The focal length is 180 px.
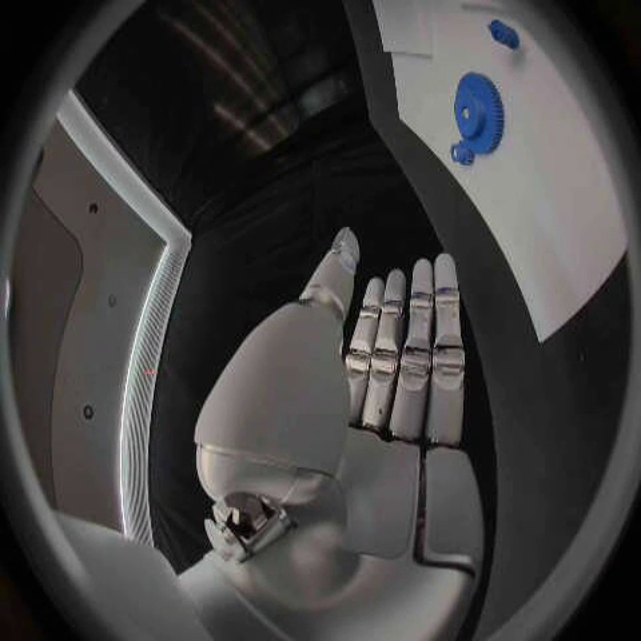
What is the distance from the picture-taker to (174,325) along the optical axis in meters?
1.198

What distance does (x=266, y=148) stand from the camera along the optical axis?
3.443 feet

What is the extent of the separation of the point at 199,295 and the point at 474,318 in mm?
1446

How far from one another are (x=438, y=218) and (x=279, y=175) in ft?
4.335

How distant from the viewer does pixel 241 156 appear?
42.22 inches

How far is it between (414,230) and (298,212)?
2.029ft

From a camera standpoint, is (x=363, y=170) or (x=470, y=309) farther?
(x=363, y=170)

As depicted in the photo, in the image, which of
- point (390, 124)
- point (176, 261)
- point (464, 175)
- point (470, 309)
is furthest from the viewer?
point (176, 261)

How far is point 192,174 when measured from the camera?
109.4 cm

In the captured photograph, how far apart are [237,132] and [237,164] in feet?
0.764

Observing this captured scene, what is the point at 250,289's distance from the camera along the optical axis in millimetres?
891

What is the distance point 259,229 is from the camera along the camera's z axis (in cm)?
105.2

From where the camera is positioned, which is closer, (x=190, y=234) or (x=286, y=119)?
(x=286, y=119)

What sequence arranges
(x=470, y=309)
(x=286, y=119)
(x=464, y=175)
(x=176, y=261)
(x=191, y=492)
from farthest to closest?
(x=176, y=261) > (x=286, y=119) > (x=191, y=492) > (x=470, y=309) > (x=464, y=175)

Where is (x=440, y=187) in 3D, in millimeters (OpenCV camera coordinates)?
(174, -159, 210)

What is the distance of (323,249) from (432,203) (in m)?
0.554

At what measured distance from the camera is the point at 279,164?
1165mm

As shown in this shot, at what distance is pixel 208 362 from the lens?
2.803ft

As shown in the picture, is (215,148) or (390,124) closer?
(390,124)

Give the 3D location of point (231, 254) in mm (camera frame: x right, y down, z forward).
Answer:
(-616, -355, 1101)

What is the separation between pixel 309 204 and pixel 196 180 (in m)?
1.129

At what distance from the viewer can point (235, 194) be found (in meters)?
1.338

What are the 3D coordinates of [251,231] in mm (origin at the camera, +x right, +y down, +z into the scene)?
(-469, -465, 1082)
